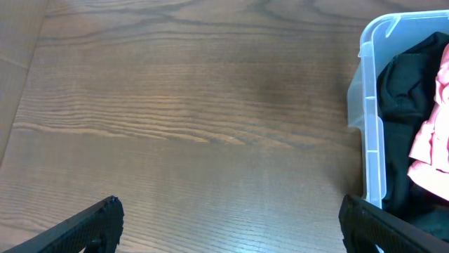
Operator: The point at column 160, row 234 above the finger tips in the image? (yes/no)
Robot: No.
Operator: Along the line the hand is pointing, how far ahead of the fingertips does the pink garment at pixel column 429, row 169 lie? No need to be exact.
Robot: Around 0.12 m forward.
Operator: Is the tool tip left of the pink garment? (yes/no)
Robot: yes
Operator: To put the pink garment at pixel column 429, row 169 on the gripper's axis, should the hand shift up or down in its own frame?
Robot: It's down.
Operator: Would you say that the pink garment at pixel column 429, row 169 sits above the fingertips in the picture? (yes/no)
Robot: Yes.
